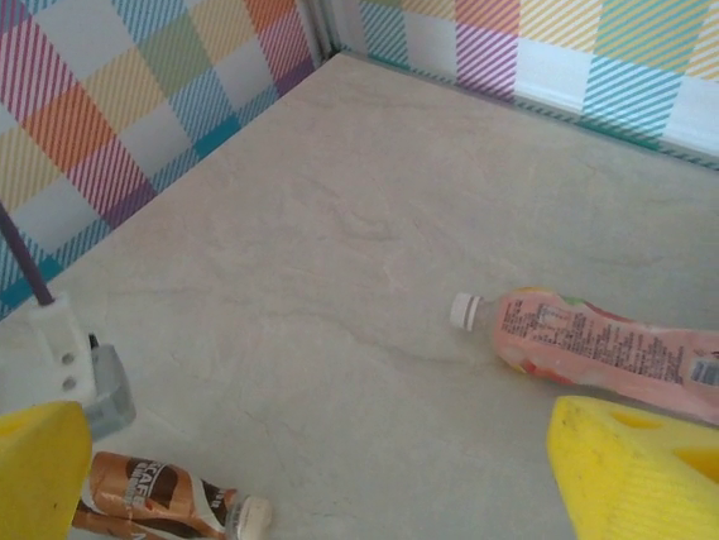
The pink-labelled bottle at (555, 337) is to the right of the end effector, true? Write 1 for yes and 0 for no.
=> 1
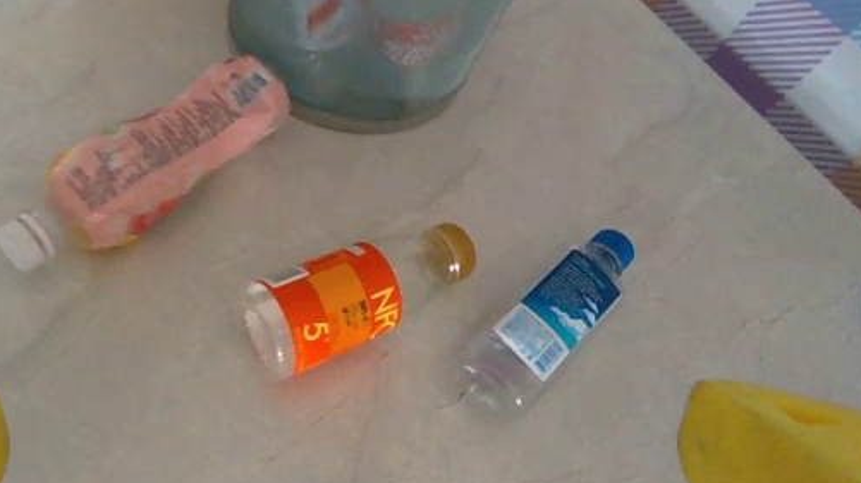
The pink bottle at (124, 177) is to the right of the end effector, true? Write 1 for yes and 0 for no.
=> 0
